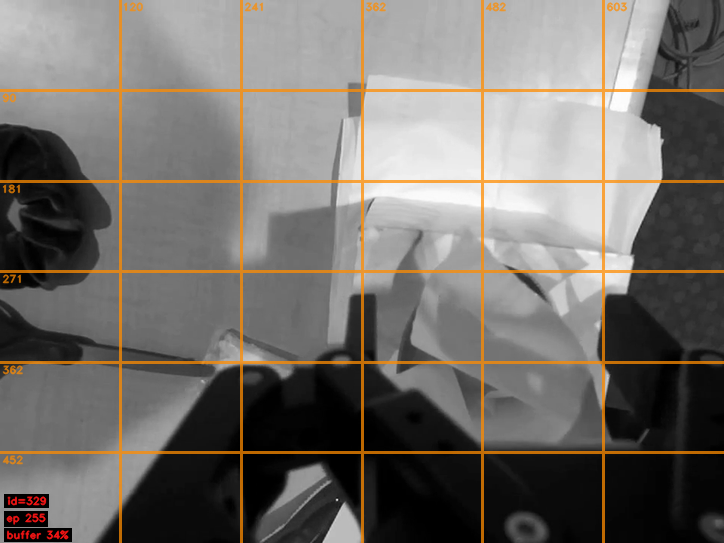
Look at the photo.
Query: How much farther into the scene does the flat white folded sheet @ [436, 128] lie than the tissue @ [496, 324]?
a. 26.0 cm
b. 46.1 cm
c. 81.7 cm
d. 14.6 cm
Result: d
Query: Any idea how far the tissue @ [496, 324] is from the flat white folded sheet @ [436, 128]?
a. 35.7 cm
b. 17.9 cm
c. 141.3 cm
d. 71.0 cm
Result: b
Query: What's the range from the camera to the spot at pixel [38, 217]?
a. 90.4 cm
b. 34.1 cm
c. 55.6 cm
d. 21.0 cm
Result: b
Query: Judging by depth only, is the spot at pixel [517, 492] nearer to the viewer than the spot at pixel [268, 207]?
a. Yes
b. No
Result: a
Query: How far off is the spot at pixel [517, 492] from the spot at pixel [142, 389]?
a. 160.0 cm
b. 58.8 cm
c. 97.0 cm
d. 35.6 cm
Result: d
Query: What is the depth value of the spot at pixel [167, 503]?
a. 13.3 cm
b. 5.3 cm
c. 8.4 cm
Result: c
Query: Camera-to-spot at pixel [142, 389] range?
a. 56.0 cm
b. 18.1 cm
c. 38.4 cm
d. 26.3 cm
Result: c
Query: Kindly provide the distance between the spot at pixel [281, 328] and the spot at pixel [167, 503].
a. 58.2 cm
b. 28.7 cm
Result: b
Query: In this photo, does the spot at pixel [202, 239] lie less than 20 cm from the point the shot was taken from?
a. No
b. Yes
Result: a
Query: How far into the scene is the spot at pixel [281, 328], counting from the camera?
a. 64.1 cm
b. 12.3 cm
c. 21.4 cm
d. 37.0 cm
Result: d
